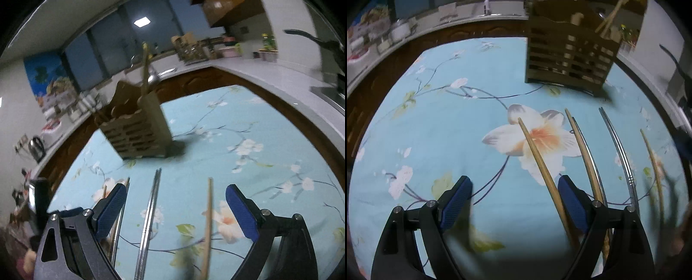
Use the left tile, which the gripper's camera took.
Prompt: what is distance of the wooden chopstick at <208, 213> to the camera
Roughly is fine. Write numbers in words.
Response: Sixteen centimetres.

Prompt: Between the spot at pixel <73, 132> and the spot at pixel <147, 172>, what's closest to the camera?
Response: The spot at pixel <147, 172>.

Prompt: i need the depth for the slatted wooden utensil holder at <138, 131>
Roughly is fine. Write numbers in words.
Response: Twenty-six centimetres.

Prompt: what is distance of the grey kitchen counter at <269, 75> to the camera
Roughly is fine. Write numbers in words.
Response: Thirty-seven centimetres.

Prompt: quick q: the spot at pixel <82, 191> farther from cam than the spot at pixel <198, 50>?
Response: No.

